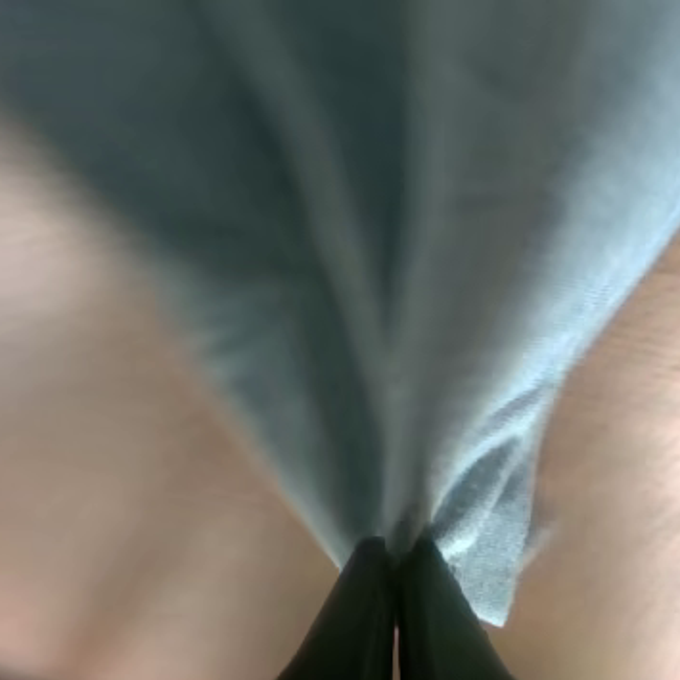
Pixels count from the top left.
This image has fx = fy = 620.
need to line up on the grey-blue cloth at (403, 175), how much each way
0.1 centimetres to the right, 5.5 centimetres up.

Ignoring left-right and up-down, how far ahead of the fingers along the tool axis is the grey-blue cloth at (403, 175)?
~2.7 centimetres.

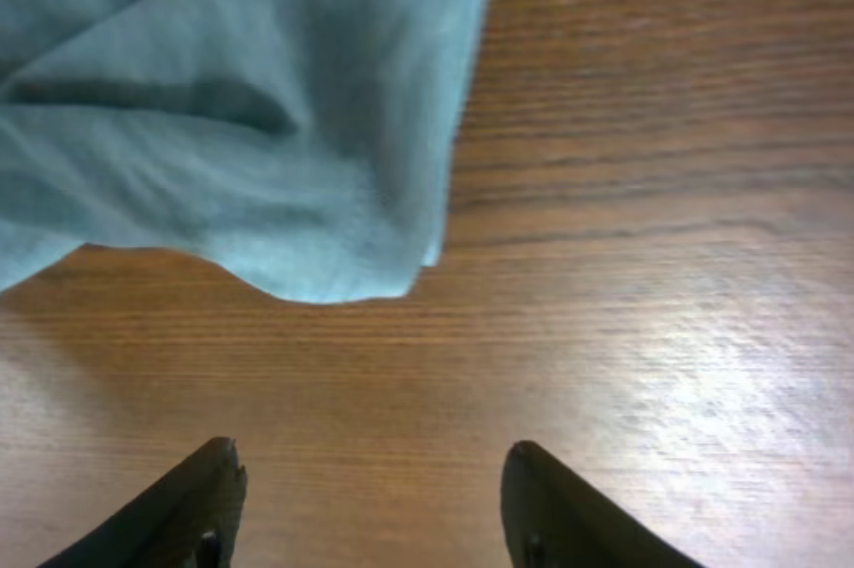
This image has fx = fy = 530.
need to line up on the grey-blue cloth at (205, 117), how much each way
4.2 centimetres to the left, 5.1 centimetres up.

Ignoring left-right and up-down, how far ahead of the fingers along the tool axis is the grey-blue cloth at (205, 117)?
~6.5 centimetres.

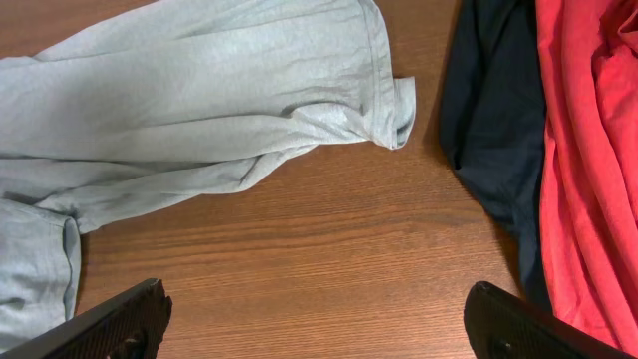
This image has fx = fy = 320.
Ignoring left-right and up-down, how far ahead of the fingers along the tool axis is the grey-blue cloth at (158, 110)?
~30.0 centimetres.

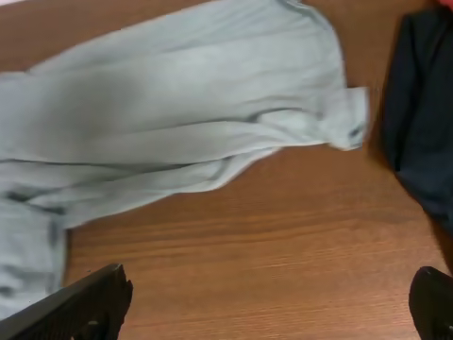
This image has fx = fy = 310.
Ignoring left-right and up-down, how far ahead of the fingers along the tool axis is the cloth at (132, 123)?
~31.3 centimetres.

